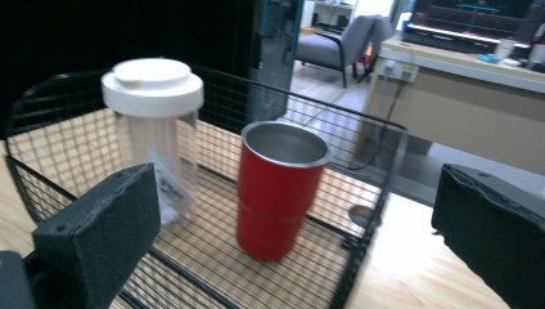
- I'm wondering how far the tumbler near (278,188) is from the surface at (183,35). I need it in centimeters. Number only.
= 143.1
- I'm wondering how far the surface at (303,159) is from the surface at (365,210). I need it in centimeters. Number only.
= 17.4
- I'm wondering how far the surface at (424,223) is from the surface at (428,286). I need it in centimeters. Number only.
= 11.1
